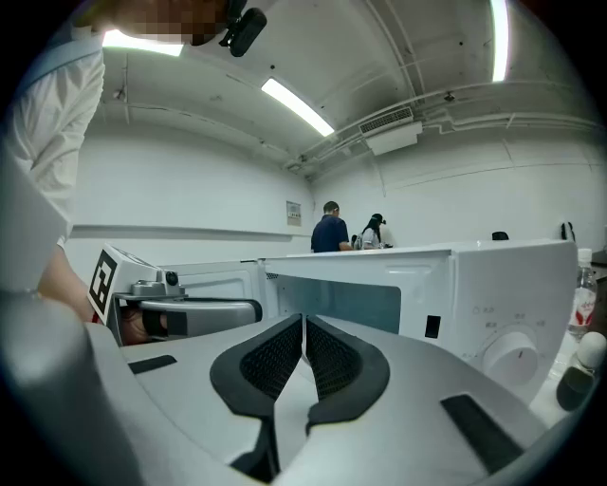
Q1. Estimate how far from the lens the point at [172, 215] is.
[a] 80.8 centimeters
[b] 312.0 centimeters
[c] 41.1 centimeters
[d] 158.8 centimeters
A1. [d] 158.8 centimeters

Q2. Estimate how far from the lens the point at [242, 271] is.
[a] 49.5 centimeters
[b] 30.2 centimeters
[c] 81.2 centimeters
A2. [b] 30.2 centimeters

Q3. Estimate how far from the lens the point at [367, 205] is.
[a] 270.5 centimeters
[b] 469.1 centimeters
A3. [a] 270.5 centimeters

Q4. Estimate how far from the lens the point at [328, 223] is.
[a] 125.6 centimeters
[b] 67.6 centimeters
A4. [a] 125.6 centimeters

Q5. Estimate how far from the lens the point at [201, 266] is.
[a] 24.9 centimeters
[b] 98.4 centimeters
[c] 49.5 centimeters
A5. [a] 24.9 centimeters

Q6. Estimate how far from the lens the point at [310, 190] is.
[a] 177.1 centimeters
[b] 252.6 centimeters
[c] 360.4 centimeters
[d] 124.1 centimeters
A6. [c] 360.4 centimeters

